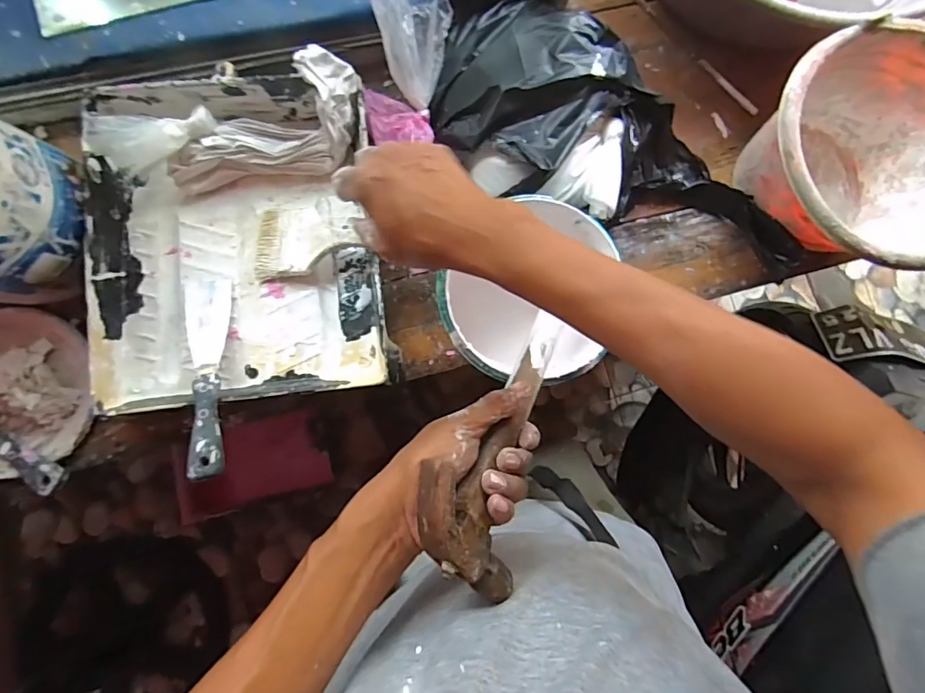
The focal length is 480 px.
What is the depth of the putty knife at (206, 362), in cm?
49.3
